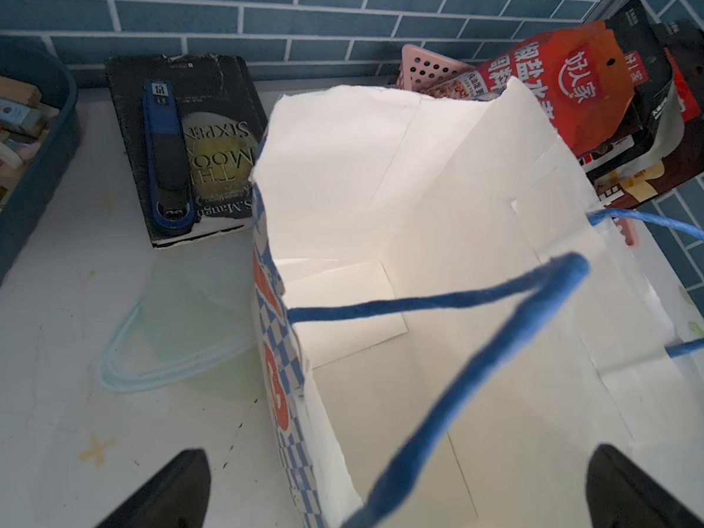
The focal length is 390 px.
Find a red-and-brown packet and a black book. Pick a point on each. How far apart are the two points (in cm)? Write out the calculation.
Red-and-brown packet: pixel (571, 66), depth ≈ 46.2 cm
Black book: pixel (211, 85), depth ≈ 46.1 cm
Gap across the image ≈ 42.3 cm
Depth gap = 46.2 - 46.1 = 0.1 cm
Straight-line distance = √(gap across the image² + depth gap²) = √(42.3² + 0.1²) = 42.3 cm
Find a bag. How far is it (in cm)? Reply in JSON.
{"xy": [415, 193], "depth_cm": 35.2}
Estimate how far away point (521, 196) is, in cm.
26.6
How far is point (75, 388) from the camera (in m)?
0.32
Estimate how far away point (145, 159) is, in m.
0.40
